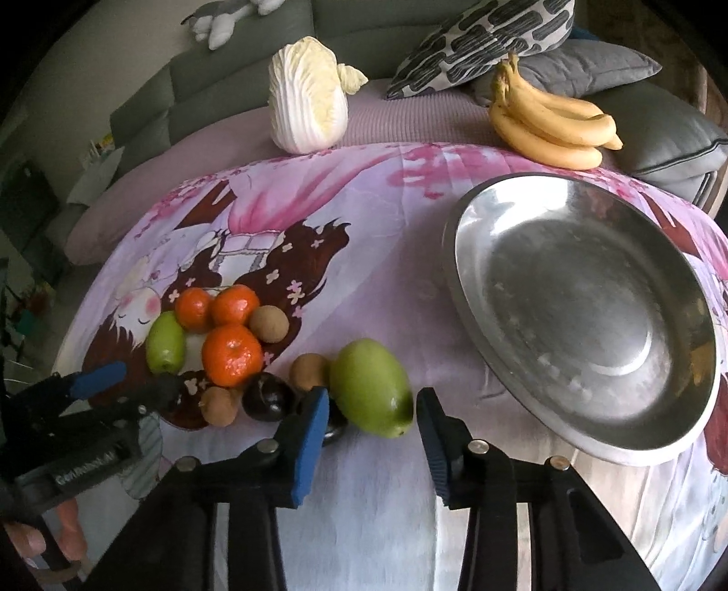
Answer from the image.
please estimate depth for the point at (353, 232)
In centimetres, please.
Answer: roughly 22.2 centimetres
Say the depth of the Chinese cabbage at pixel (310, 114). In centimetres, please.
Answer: roughly 29.1 centimetres
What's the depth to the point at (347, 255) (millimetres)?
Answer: roughly 210 millimetres
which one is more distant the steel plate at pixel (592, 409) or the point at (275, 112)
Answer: the point at (275, 112)
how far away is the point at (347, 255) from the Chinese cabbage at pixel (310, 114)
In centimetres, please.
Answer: roughly 24.6 centimetres
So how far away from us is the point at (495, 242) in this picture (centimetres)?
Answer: roughly 19.0 centimetres
